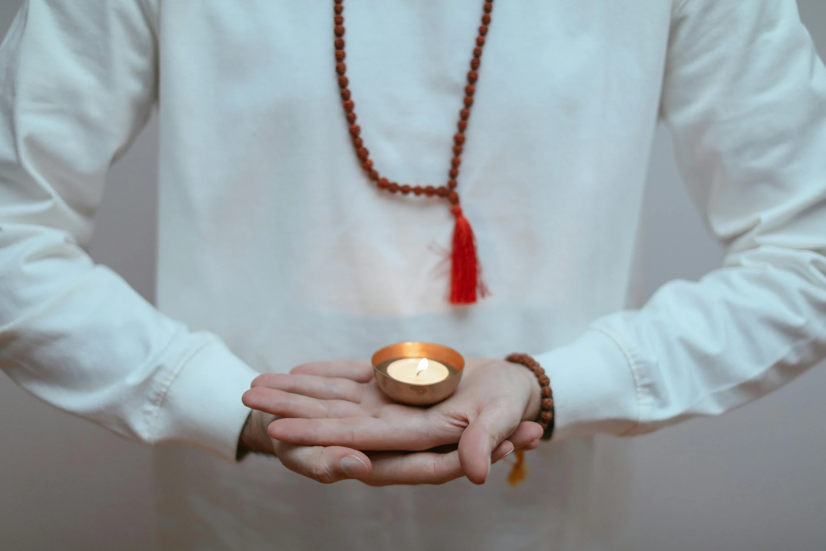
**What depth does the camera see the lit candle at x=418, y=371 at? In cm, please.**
58.5 cm.

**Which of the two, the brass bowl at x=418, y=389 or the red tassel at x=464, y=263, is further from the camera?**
The red tassel.

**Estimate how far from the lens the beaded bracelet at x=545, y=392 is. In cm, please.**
61.5 cm.

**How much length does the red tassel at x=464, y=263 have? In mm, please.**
65 mm.

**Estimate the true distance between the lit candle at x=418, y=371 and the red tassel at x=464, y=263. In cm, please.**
10.2 cm.

